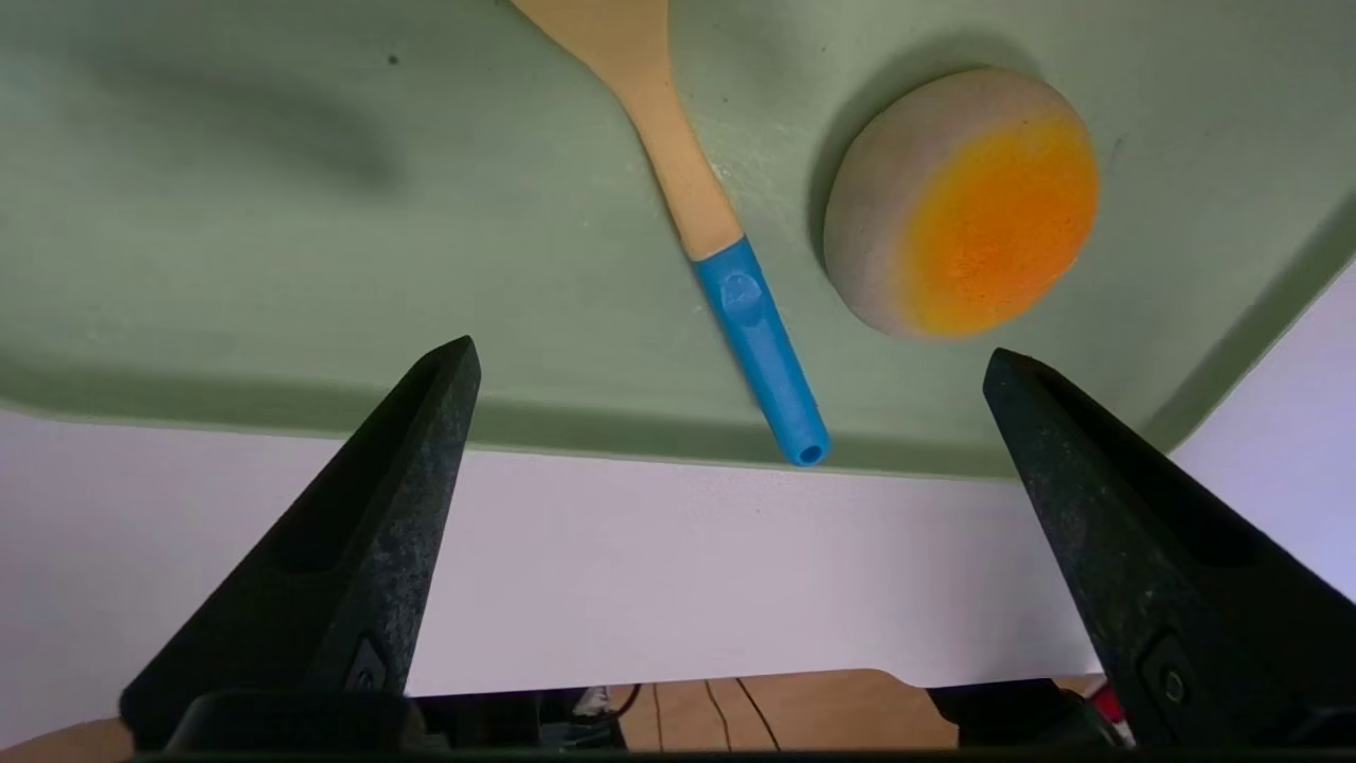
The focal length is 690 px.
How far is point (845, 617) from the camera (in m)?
0.305
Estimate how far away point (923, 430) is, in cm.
23.8
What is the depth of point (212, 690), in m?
0.062
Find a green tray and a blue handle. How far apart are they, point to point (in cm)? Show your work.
Green tray: at (326, 183), depth ≈ 14.1 cm
Blue handle: at (727, 271), depth ≈ 16.2 cm
Difference across the image ≈ 8.6 cm
Depth difference = 16.2 − 14.1 = 2.1 cm
Total distance = √(difference across the image² + depth difference²) = √(8.6² + 2.1²) = 8.9 cm
